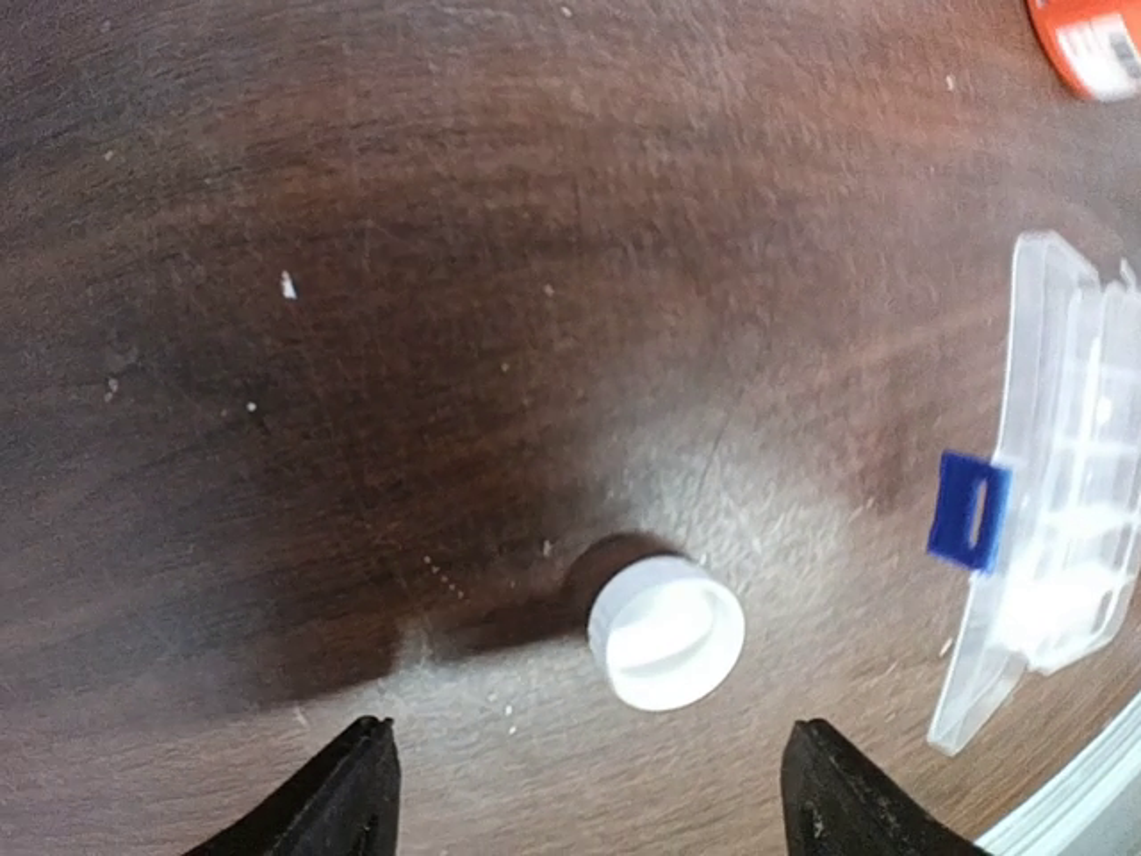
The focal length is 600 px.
Q1. In the real world, how wide is the white cap at [667, 625]?
A1. Something like 3.0 cm.

Q2. How far off is the blue latch at [965, 530] from the white cap at [667, 625]?
A2. Around 7.1 cm.

Q3. How far is the blue latch at [965, 530] from where the picture was taken?
A3. That's 11.5 cm.

Q4. Please tell me the depth of the white cap at [667, 625] as seen from the camera.
A4. Close to 11.1 cm.

